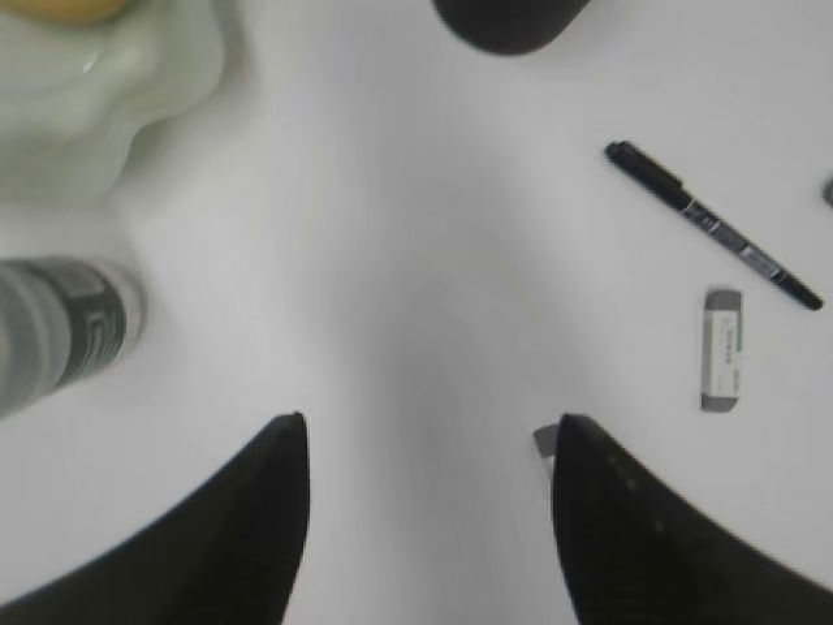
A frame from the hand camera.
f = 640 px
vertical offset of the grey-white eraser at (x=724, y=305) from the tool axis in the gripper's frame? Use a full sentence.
In the end effector's frame, the vertical correction needed to align with the grey-white eraser at (x=724, y=305) is 4.9 cm down.
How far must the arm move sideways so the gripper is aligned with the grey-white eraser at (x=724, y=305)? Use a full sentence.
With respect to the gripper tips, the lateral displacement of the grey-white eraser at (x=724, y=305) is 15.2 cm to the right.
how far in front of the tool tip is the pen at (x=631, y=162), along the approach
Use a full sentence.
Moving straight along its axis, the tool tip reaches the level of the pen after 22.3 cm.
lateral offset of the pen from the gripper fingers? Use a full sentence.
Taken left-right from the claw, the pen is located 10.3 cm to the right.
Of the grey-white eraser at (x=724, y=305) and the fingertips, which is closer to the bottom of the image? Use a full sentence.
The fingertips are closer to the bottom edge than the grey-white eraser at (x=724, y=305).
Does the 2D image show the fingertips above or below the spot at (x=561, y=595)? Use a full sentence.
The fingertips appear above the spot at (x=561, y=595) in the 2D image.
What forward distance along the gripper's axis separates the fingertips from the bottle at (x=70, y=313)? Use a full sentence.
The forward distance from the fingertips along the tool axis to the bottle at (x=70, y=313) is 11.6 cm.
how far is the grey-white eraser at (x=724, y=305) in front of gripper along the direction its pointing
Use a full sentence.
Counting only the direction the gripper points, the grey-white eraser at (x=724, y=305) is ahead of the jaw tips by 20.4 cm.
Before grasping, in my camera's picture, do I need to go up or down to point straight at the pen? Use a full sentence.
In image space, the end effector points at the pen after moving up.
